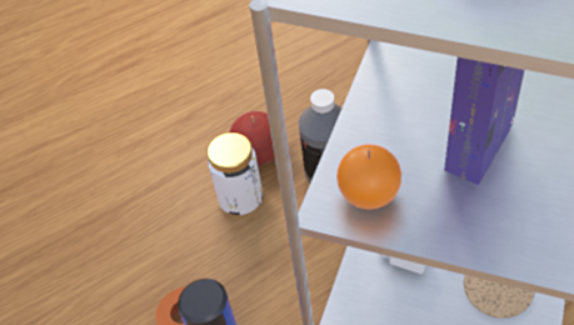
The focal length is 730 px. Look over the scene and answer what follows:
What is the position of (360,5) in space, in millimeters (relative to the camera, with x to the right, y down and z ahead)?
(48, -102, 472)

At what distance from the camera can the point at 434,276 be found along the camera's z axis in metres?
0.94

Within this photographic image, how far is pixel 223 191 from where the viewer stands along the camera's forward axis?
99.6 cm

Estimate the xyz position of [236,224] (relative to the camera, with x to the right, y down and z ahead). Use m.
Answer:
(-0.067, 0.084, 1.031)

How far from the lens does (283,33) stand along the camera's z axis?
1.26m

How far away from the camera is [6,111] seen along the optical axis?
3.946 ft

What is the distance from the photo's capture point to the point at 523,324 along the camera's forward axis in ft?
2.90

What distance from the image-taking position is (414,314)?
0.91m

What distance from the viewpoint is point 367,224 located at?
68.2 cm

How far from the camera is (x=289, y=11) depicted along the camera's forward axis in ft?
1.56

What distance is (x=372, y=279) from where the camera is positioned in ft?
3.10
